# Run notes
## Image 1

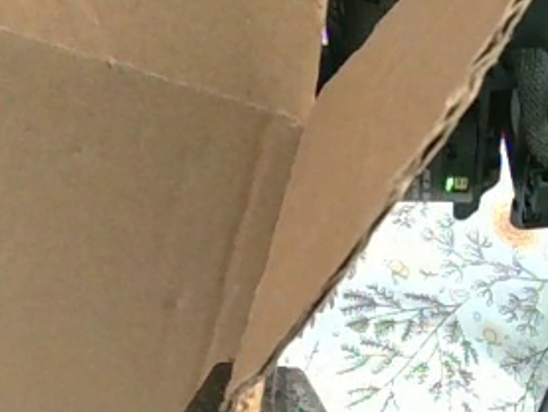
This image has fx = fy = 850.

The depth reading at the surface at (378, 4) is 10 inches.
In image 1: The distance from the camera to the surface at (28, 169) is 5 inches.
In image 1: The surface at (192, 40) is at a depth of 5 inches.
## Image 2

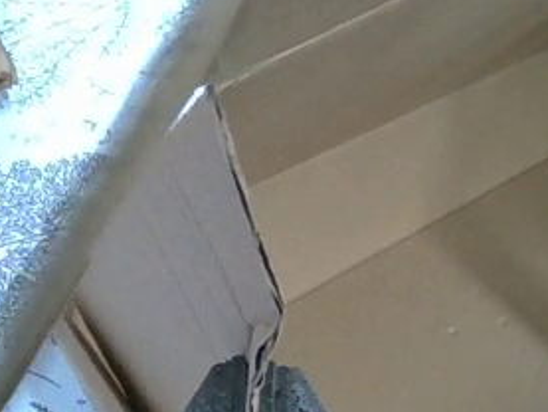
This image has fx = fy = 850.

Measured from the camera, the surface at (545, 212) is 14 inches away.
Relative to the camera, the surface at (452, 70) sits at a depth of 11 inches.
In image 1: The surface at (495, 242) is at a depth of 22 inches.
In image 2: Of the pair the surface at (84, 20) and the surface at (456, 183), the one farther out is the surface at (84, 20).
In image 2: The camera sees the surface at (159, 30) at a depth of 16 inches.
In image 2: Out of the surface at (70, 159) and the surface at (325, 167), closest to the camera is the surface at (325, 167).
